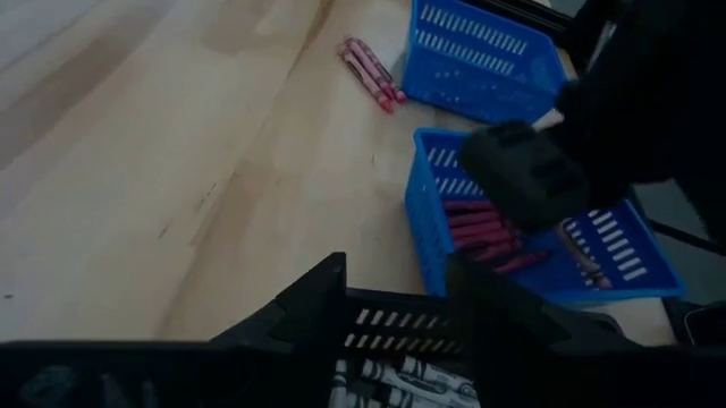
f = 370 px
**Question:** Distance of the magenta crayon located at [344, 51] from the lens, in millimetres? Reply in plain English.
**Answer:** Close to 351mm.

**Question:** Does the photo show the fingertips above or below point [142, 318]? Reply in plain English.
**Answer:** The fingertips appear above point [142, 318] in the photo.

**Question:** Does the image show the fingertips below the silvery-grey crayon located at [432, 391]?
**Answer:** No.

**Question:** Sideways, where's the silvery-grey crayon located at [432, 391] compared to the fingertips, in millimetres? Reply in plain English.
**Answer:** Something like 24mm right.

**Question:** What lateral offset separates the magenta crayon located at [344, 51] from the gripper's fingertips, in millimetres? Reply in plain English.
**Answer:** 32mm left, roughly.

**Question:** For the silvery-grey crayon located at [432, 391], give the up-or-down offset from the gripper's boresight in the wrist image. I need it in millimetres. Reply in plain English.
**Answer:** Should be 98mm down.

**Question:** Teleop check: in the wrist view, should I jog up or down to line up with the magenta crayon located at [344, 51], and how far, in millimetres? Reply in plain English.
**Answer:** Looks like 76mm up.

